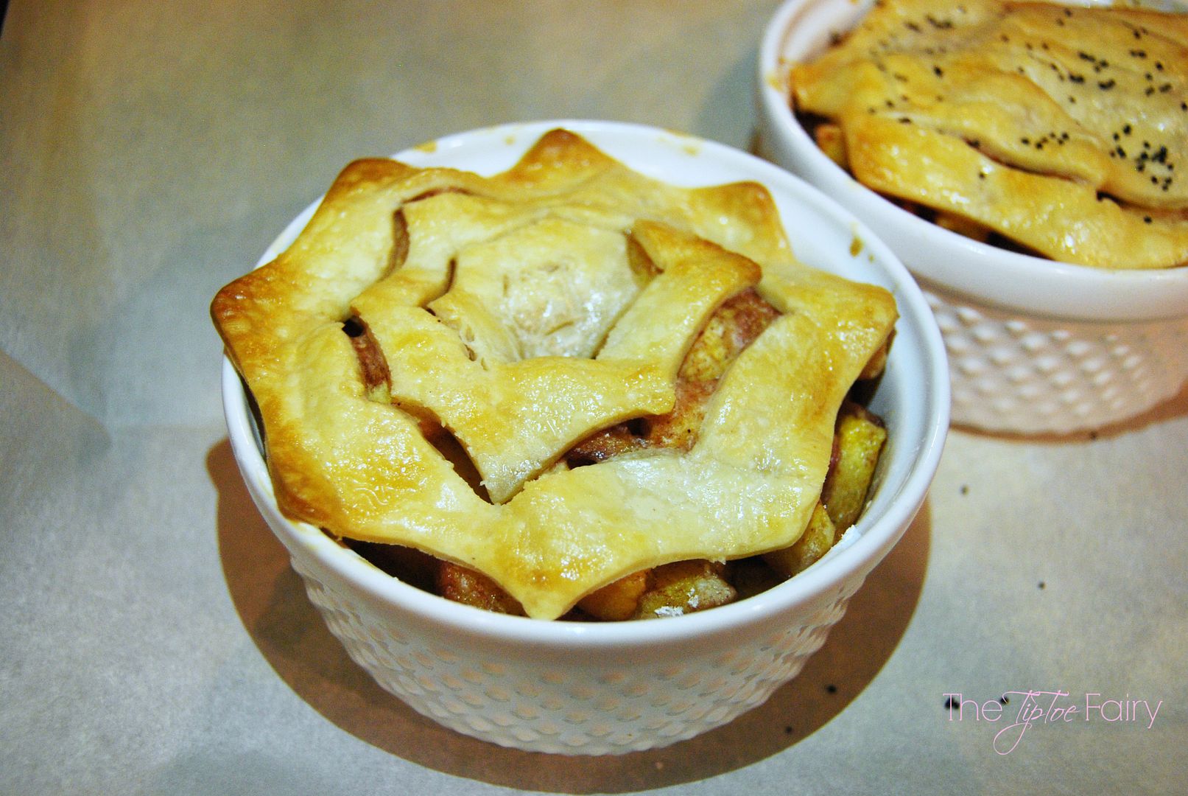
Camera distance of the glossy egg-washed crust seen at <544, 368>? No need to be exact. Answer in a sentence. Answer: Measured from the camera, the glossy egg-washed crust seen at <544, 368> is 20 cm away.
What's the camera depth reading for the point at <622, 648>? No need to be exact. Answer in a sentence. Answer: Measured from the camera, the point at <622, 648> is 18 cm away.
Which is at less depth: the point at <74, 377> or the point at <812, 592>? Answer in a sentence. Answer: Between the point at <74, 377> and the point at <812, 592>, the one more in the foreground is the point at <812, 592>.
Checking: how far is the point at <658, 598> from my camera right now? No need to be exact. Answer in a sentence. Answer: Looking through the camera, the point at <658, 598> is about 20 cm away.
